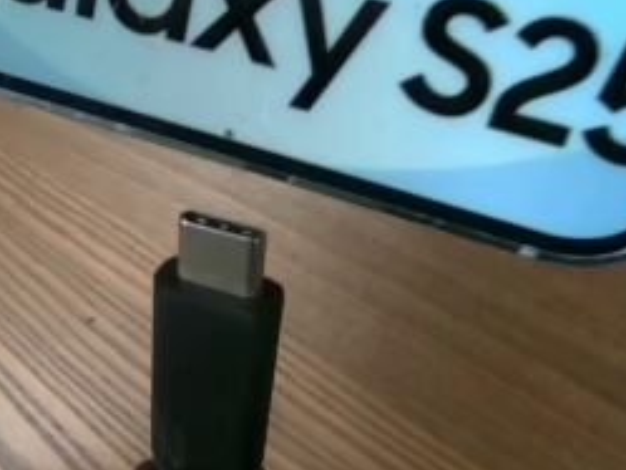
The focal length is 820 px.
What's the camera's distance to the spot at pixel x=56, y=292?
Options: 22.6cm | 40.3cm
40.3cm
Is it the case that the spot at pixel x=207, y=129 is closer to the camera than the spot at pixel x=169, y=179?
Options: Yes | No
Yes
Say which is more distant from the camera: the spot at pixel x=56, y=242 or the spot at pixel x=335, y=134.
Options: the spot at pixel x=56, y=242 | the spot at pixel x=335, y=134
the spot at pixel x=56, y=242
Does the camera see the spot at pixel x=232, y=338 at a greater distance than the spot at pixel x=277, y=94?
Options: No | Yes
Yes
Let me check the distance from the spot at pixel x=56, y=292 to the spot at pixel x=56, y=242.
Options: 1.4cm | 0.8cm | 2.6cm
2.6cm
